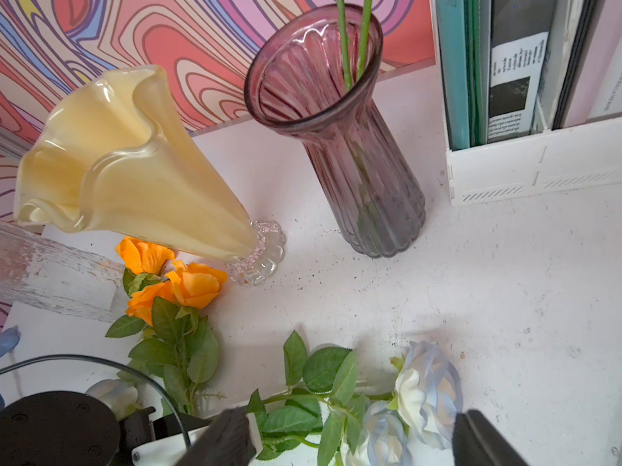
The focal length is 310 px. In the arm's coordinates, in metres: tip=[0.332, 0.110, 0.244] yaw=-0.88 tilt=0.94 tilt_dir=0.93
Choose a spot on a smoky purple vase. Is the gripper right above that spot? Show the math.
Smoky purple vase: at (298, 100)
Where the gripper would land: (425, 418)
Offset right in the picture: about -0.066 m
Offset up in the picture: about 0.208 m
Picture right, in the arm's axes = (cos(yaw), sin(yaw)) = (cos(-0.88), sin(-0.88)) = (0.637, -0.771)
Picture up, in the arm's axes = (-sin(yaw), cos(yaw)) = (0.771, 0.637)
Move = offset right * picture right + offset up * picture up = -0.066 * (0.637, -0.771) + 0.208 * (0.771, 0.637) = (0.118, 0.183) m
Target = tip + move = (0.332, 0.110) + (0.118, 0.183) = (0.450, 0.293) m
Length of the move = sqrt(0.118^2 + 0.183^2) = 0.218 m
Lined up (within 0.02 m)? 0.218 >= 0.02, so no
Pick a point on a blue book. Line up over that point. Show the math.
Blue book: at (459, 133)
Where the gripper would land: (425, 418)
Offset right in the picture: about 0.054 m
Offset up in the picture: about 0.214 m
Picture right, in the arm's axes = (cos(yaw), sin(yaw)) = (cos(-0.88), sin(-0.88)) = (0.637, -0.771)
Picture up, in the arm's axes = (-sin(yaw), cos(yaw)) = (0.771, 0.637)
Move = offset right * picture right + offset up * picture up = 0.054 * (0.637, -0.771) + 0.214 * (0.771, 0.637) = (0.199, 0.095) m
Target = tip + move = (0.332, 0.110) + (0.199, 0.095) = (0.531, 0.205) m
Length of the move = sqrt(0.199^2 + 0.095^2) = 0.221 m
Lined up before moving (within 0.02 m)? 0.221 >= 0.02, so no
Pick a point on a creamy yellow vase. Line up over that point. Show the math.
Creamy yellow vase: at (116, 169)
Where the gripper would land: (425, 418)
Offset right in the picture: about -0.183 m
Offset up in the picture: about 0.145 m
Picture right, in the arm's axes = (cos(yaw), sin(yaw)) = (cos(-0.88), sin(-0.88)) = (0.637, -0.771)
Picture up, in the arm's axes = (-sin(yaw), cos(yaw)) = (0.771, 0.637)
Move = offset right * picture right + offset up * picture up = -0.183 * (0.637, -0.771) + 0.145 * (0.771, 0.637) = (-0.005, 0.233) m
Target = tip + move = (0.332, 0.110) + (-0.005, 0.233) = (0.327, 0.343) m
Length of the move = sqrt((-0.005)^2 + 0.233^2) = 0.233 m
Lined up before moving (within 0.02 m)? 0.233 >= 0.02, so no
